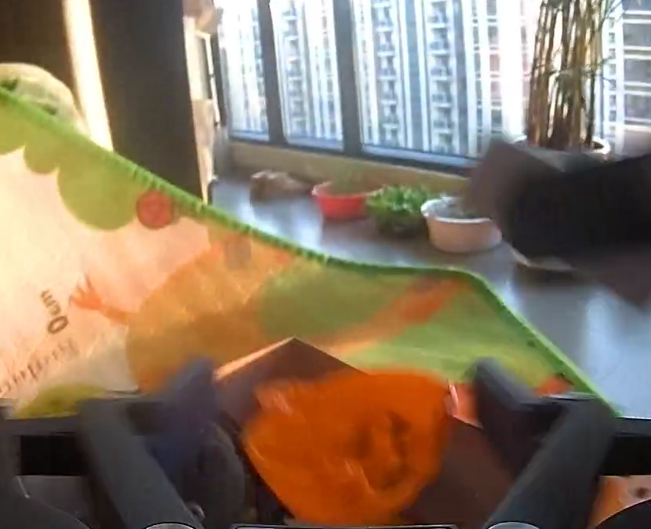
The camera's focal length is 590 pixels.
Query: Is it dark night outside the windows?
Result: No, it is daylight outside.
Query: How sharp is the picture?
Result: The picture is soft, with motion blur on the dark shape at the right.
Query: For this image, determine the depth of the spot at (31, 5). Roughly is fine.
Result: About 0.8 m
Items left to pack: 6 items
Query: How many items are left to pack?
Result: 6 items
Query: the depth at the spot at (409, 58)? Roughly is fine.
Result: About 2.7 m
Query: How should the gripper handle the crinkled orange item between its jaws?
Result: Close the jaws gently, since it looks thin and could tear or slip.
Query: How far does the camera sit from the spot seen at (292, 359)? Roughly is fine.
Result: About 0.4 m
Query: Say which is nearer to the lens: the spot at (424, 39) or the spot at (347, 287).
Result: The spot at (347, 287)
